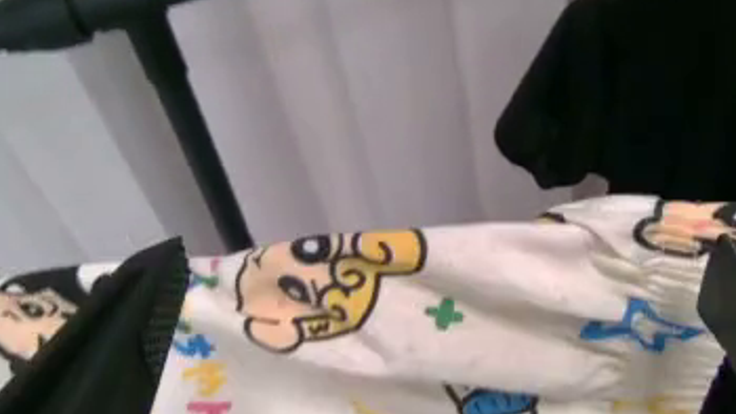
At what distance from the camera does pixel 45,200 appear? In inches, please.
38.5 in
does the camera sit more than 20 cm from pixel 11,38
Yep
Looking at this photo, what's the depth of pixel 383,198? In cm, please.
100.7 cm
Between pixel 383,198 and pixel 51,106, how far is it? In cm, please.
45.0 cm
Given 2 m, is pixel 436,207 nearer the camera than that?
Yep
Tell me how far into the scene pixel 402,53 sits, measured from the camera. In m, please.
0.871 m
